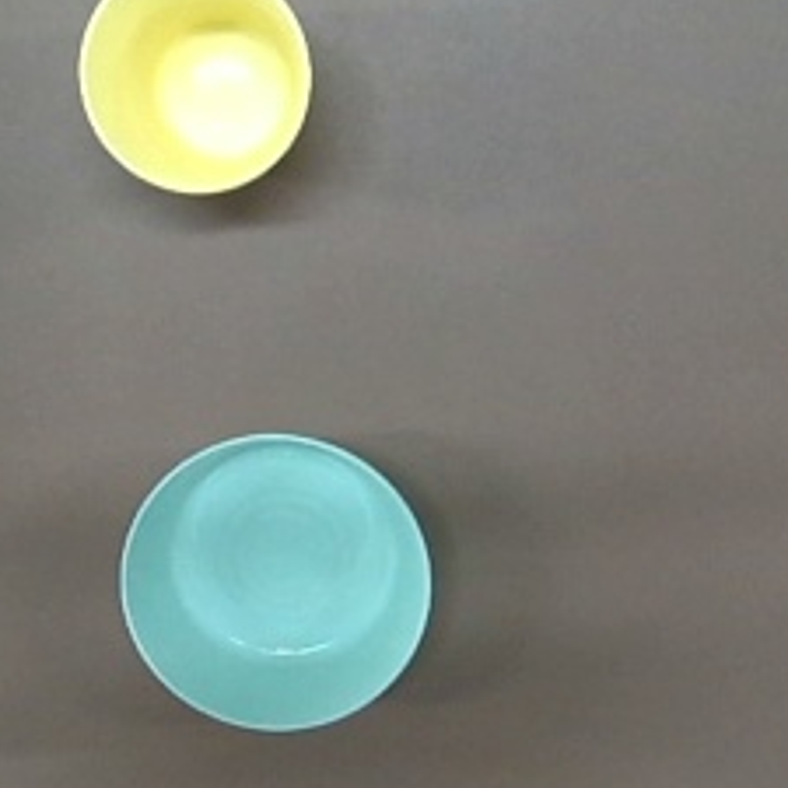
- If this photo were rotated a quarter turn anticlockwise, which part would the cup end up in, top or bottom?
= bottom
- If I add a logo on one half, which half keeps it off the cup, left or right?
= right
